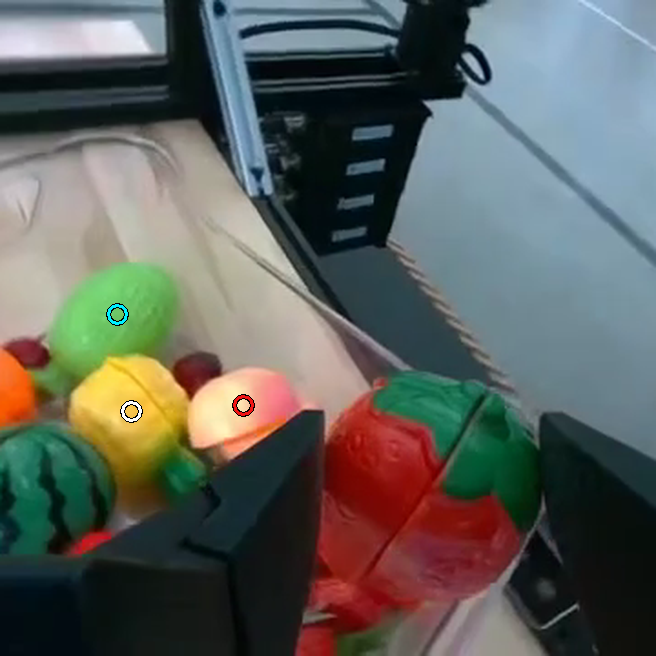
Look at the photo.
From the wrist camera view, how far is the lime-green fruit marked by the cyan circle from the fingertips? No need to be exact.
220 mm.
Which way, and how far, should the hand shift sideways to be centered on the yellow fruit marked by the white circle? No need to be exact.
Left by 115 mm.
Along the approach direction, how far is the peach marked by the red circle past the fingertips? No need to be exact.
131 mm.
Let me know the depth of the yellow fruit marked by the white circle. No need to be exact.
250 mm.
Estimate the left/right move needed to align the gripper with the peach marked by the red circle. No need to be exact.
Left by 69 mm.
